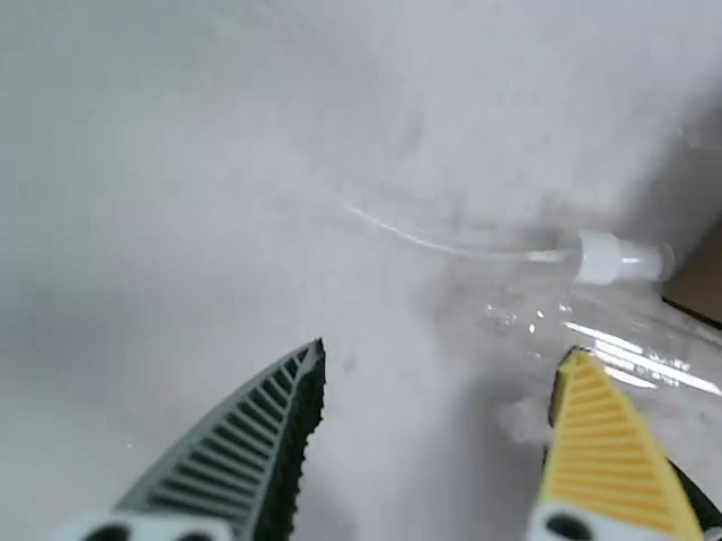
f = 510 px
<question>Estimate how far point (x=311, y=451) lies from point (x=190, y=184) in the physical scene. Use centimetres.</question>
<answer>approximately 13.1 cm</answer>
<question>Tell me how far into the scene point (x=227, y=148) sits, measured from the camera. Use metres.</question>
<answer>approximately 0.203 m</answer>
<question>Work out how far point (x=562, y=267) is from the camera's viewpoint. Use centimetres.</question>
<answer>approximately 21.5 cm</answer>
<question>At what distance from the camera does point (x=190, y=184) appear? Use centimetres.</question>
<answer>approximately 20.7 cm</answer>
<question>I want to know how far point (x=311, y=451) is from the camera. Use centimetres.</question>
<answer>approximately 23.6 cm</answer>
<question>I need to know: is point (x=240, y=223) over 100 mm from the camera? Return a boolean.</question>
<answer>true</answer>
